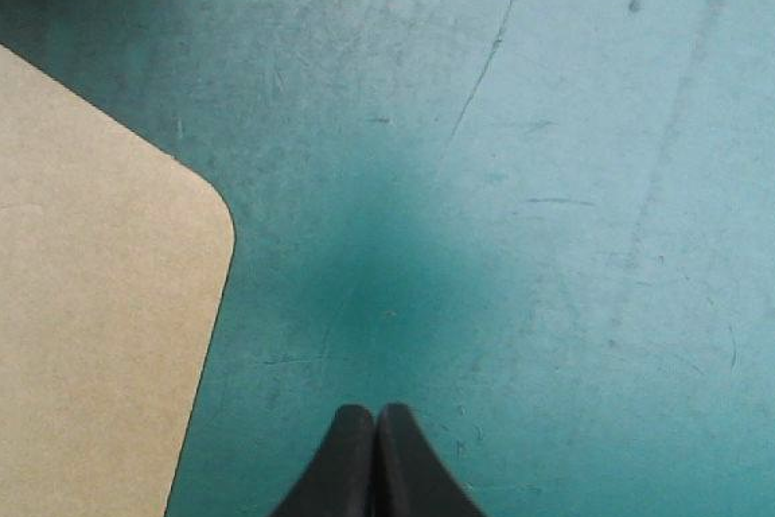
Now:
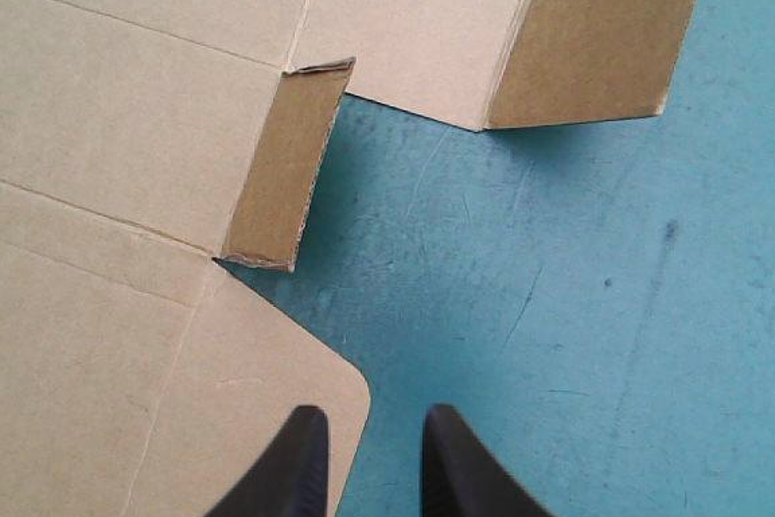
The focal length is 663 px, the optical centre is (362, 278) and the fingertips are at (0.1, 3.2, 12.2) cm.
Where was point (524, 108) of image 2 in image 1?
out of view
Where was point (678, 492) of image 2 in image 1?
[724, 345]
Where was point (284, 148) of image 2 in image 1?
out of view
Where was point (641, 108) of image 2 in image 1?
out of view
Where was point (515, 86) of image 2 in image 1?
out of view
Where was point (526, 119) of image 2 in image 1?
out of view
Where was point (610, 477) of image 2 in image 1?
[619, 330]
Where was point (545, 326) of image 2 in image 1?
[525, 90]
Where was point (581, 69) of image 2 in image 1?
out of view
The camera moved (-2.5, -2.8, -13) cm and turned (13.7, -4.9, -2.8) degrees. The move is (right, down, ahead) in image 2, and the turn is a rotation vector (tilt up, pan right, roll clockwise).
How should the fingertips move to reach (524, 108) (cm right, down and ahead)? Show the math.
In image 1: out of view, so can't triangulate
Depth by eye ~ 30.1 cm
Right of the camera = (x - centre x) * depth / focal length = (524 - 362) * 30.1 / 663 = 7.4 cm
Down from the camera = (y - centre y) * depth / focal length = (108 - 278) * 30.1 / 663 = -7.7 cm
Offset = (right, down, depth) - fingertips = (7.4, -7.7, 30.1) - (0.1, 3.2, 12.2) = (7.3, -10.9, 17.9) cm
If I closed now, would that point be between the fingertips? no
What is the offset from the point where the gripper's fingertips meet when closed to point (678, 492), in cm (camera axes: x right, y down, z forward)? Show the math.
In image 1: (724, 345)
Lens distortion: small
Corrected for the turn = (724, 345) rotated by (-13.7, 4.9, 2.8) degrees = (819, 543)
Disparity in x = 819 - 678 = 141 px
Pixels from centre = 819 - 362 = 457 px
Depth = (focal length * move right - pixels from centre * move ahead) / disparity = (663 * (-2.5) - 457 * (-13)) / 141 = (-1657.5 - (-5941)) / 141 = 4283.5 / 141 = 30.4 cm
Right of the camera ~ 14.3 cm
Down from the camera ~ 9.7 cm
Offset = (right, down, depth) - fingertips = (14.3, 9.7, 30.4) - (0.1, 3.2, 12.2) = (14.2, 6.5, 18.2) cm
If I closed now, would that point be between the fingertips? no
